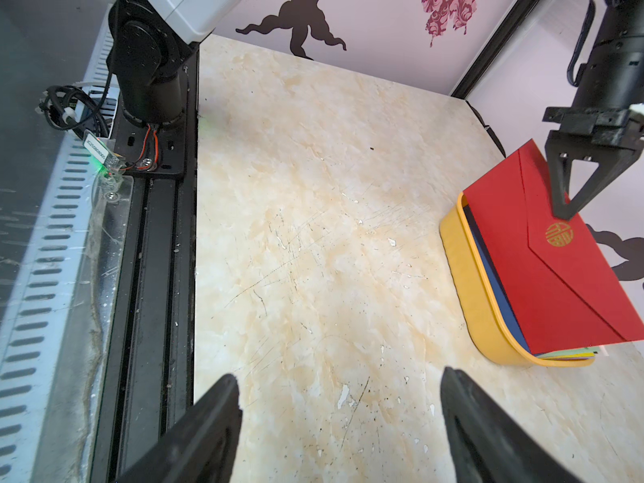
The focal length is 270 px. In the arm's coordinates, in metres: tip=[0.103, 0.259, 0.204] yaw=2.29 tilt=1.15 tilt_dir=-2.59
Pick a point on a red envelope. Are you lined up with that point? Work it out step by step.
Red envelope: pixel (572, 309)
Where the gripper would land if lowered straight down: (266, 428)
Gap right in the image ≈ 0.292 m
Gap up in the image ≈ 0.101 m
Image right, in the arm's axes = (cos(yaw), sin(yaw)) = (cos(2.29), sin(2.29)) = (-0.659, 0.752)
Image up, in the arm's axes = (-sin(yaw), cos(yaw)) = (-0.752, -0.659)
Move = gap right * image right + gap up * image up = 0.292 * (-0.659, 0.752) + 0.101 * (-0.752, -0.659) = (-0.268, 0.153) m
Target = tip + move = (0.103, 0.259) + (-0.268, 0.153) = (-0.165, 0.412) m
Length of the move = sqrt((-0.268)^2 + 0.153^2) = 0.309 m
Lined up (within 0.02 m)? 0.309 >= 0.02, so no
